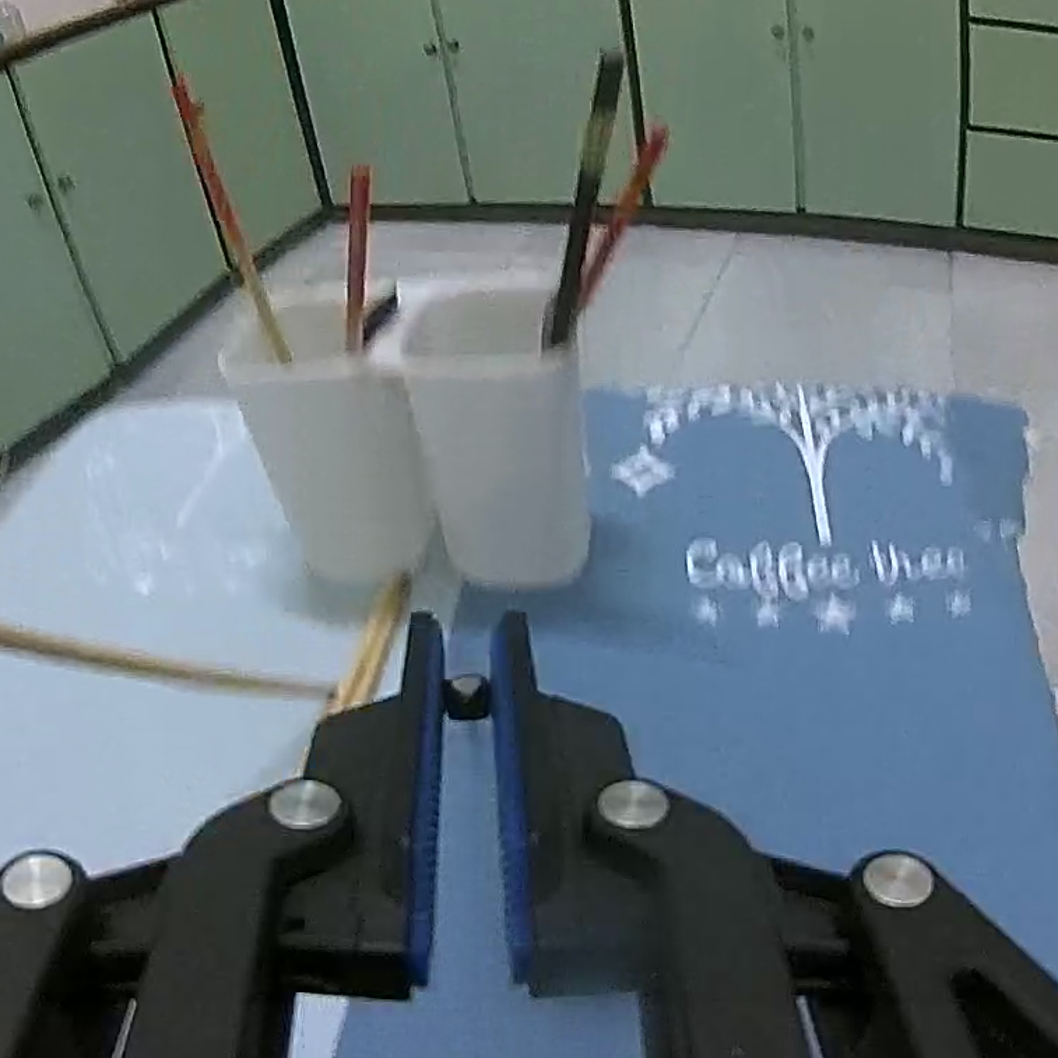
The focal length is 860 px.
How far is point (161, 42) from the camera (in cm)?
174.6
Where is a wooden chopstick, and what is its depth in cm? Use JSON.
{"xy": [255, 679], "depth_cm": 36.3}
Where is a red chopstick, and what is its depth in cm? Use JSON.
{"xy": [357, 340], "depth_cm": 33.7}
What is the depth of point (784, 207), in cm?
179.8
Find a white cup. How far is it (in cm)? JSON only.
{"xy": [324, 415], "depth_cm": 34.9}
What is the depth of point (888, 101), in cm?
153.9
